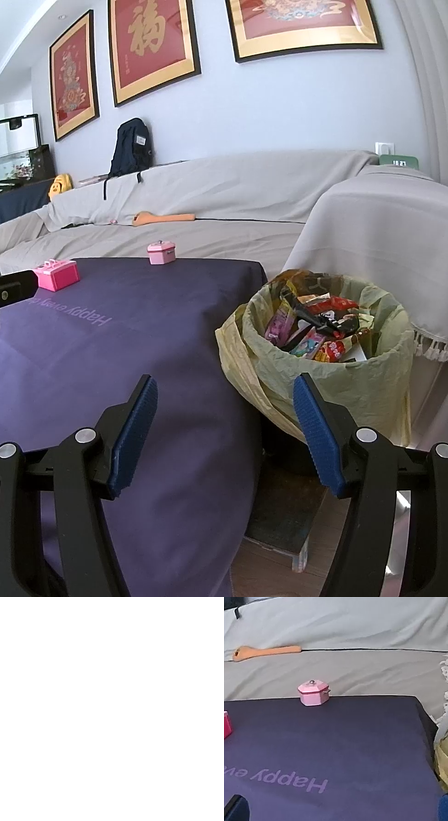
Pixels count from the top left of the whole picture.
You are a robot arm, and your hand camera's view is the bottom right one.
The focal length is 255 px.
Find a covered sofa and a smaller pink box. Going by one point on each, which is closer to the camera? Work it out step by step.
Covered sofa: at (345, 633), depth ≈ 104.9 cm
Smaller pink box: at (314, 692), depth ≈ 52.8 cm
Depths: 52.8 < 104.9
Closer: smaller pink box
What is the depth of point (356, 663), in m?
0.83
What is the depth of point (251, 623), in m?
1.18
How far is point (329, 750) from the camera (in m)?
0.38
